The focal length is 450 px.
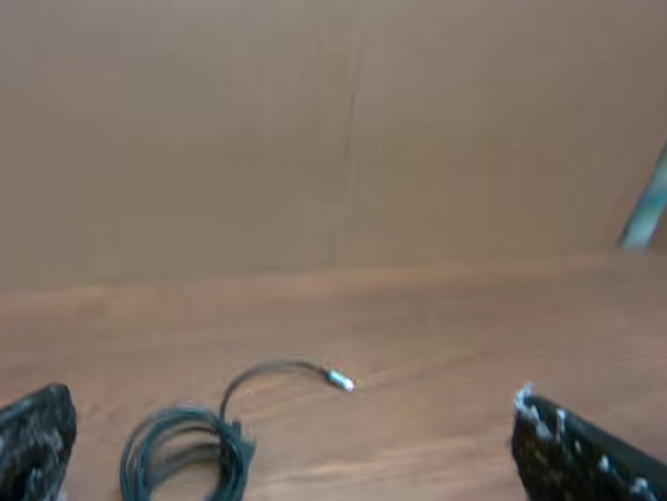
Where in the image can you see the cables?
(188, 448)

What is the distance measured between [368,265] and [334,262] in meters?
0.062

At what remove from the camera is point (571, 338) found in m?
0.667

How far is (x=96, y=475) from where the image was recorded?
0.382m

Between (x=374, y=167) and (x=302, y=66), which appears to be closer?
(x=302, y=66)

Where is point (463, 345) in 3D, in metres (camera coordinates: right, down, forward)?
(0.174, 0.128, 0.621)

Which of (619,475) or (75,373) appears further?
(75,373)

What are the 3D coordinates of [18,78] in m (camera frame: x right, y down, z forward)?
(-0.364, -0.199, 0.492)

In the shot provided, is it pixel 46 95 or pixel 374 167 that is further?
pixel 374 167

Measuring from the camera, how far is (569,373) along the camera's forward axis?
1.951 ft

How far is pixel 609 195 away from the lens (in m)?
0.964

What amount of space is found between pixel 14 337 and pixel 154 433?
0.891 feet

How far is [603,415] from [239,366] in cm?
42.3

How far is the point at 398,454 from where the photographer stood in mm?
448

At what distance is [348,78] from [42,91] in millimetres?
394

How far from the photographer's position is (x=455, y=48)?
68.2 cm

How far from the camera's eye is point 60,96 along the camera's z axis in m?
0.517

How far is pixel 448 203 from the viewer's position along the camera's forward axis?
81.7cm

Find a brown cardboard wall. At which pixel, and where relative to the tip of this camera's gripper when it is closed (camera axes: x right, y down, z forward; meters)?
(271,125), offset (-0.080, -0.210, 0.538)
